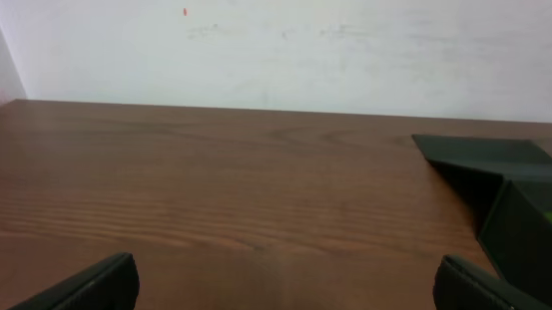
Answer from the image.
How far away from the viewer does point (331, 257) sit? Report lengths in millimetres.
310 millimetres
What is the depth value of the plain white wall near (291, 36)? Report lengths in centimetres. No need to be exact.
54 centimetres
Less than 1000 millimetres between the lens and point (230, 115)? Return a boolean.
true
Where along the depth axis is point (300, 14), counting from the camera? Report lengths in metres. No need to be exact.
0.52 metres
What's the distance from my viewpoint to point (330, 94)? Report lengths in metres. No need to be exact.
0.59 metres
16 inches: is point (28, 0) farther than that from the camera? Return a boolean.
true
